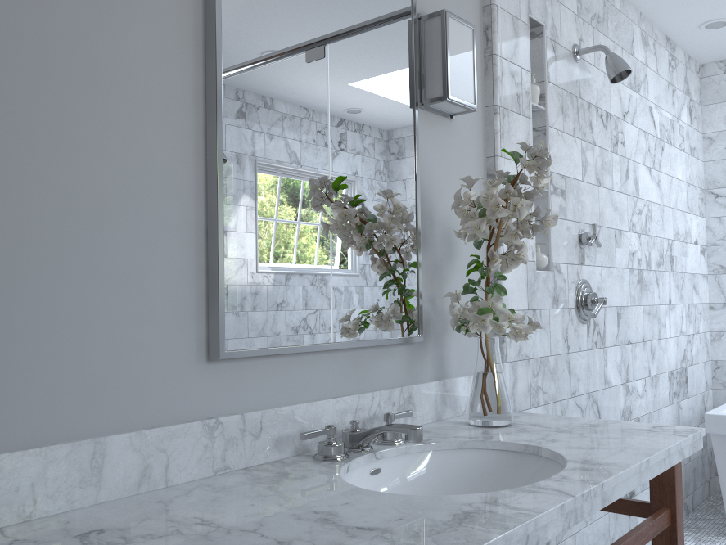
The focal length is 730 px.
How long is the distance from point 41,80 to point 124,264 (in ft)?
1.09

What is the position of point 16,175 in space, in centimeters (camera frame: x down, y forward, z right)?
(-15, 115, -55)

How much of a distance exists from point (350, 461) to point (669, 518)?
0.80 meters

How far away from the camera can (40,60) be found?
1.19 meters

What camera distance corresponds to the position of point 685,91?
255 inches

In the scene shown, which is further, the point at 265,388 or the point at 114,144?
the point at 265,388

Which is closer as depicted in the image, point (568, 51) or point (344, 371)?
point (344, 371)

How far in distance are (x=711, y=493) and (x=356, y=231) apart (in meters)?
4.80

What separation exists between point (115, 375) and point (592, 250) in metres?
4.62

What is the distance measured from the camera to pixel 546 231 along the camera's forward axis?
1.81 m

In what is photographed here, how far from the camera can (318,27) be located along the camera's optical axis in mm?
1675

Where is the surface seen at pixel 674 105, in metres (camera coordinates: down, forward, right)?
(-1.46, 6.32, 2.72)

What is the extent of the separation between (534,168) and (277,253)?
0.64 metres

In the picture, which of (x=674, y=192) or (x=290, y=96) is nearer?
(x=290, y=96)

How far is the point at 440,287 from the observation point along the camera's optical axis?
2.07 metres

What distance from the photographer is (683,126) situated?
6.31m

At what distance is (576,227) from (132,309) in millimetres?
4593

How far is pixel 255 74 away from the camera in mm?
1516

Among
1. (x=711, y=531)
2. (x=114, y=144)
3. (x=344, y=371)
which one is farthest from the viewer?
(x=711, y=531)

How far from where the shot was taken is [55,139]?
1199 mm

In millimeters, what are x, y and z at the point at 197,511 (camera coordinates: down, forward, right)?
(381, 1157, -264)

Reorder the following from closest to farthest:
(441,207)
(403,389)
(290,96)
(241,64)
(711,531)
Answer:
(241,64) < (290,96) < (403,389) < (441,207) < (711,531)

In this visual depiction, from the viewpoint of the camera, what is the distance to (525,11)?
20.3 ft
